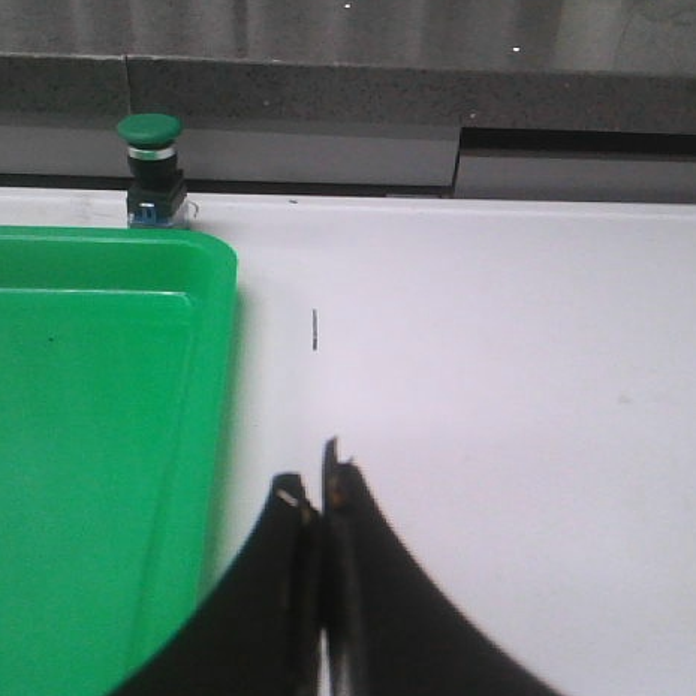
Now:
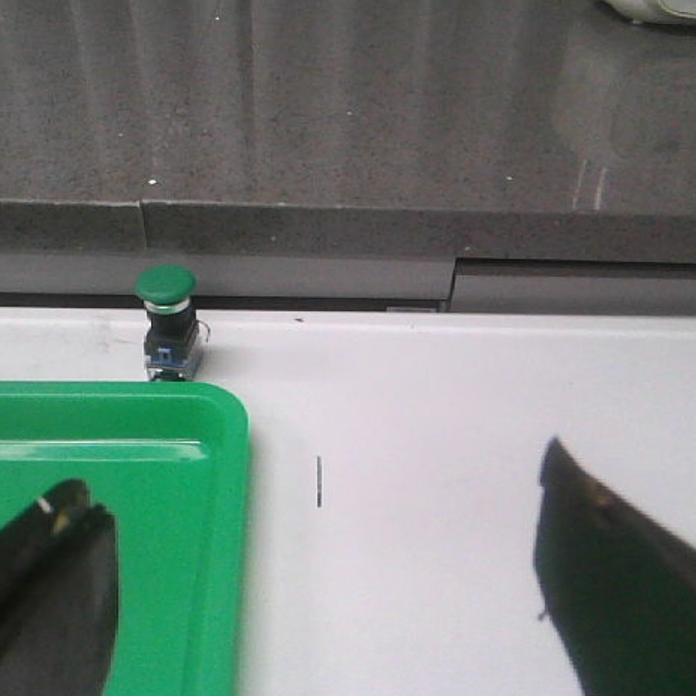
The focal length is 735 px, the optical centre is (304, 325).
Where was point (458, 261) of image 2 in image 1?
[463, 134]
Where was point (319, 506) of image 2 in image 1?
[315, 350]
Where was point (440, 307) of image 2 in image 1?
[444, 194]
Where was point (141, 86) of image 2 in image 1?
out of view
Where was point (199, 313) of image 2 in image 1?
[187, 194]
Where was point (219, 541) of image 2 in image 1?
[201, 358]
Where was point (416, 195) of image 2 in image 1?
[419, 58]
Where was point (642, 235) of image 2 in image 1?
[659, 101]
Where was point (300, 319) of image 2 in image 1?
[294, 201]
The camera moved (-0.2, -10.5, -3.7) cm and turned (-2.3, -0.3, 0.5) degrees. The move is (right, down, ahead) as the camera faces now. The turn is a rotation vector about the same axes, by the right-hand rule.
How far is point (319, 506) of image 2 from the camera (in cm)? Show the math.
Same point in image 1: (315, 350)
Lens distortion: small
Corrected for the turn = (315, 350) rotated by (2.3, 0.3, -0.5) degrees = (319, 320)
Shift in y = 320 - 506 = -186 px
Pixels from centre = 320 - 325 = -5 px
Depth = (focal length * move down - pixels from centre * move ahead) / shift = (735 * (-10.5) - (-5) * (-3.7)) / (-186) = (-7717.5 - 18.5) / (-186) = -7736 / (-186) = 41.6 cm
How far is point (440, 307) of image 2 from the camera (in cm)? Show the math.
Same point in image 1: (444, 194)
Lens distortion: small
Corrected for the turn = (444, 194) rotated by (2.3, 0.3, -0.5) degrees = (448, 162)
Shift in y = 162 - 307 = -145 px
Pixels from centre = 162 - 325 = -163 px
Depth = (focal length * move down - pixels from centre * move ahead) / shift = (735 * (-10.5) - (-163) * (-3.7)) / (-145) = (-7717.5 - 603.1) / (-145) = -8320.6 / (-145) = 57.4 cm
